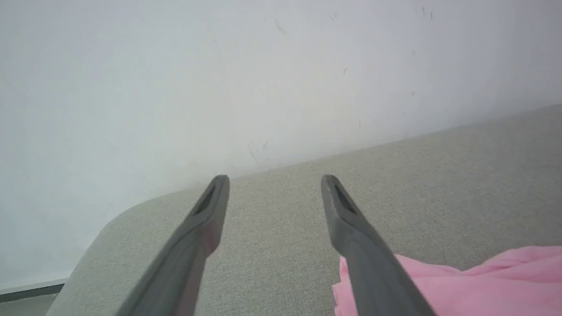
**Question:** Nearer to camera: pixel (288, 201), or pixel (432, 127)?
**Answer:** Pixel (288, 201).

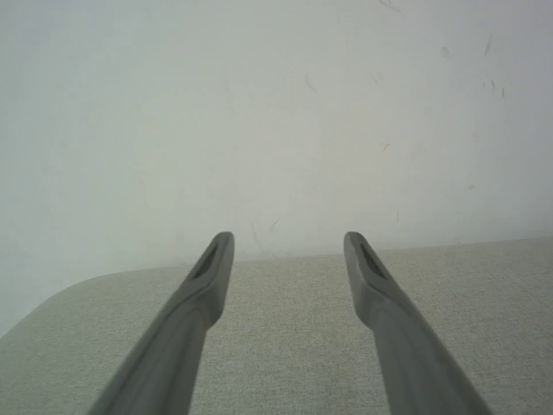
**Question:** Nearer to camera: pixel (263, 67), or pixel (213, 283)?
**Answer:** Pixel (213, 283).

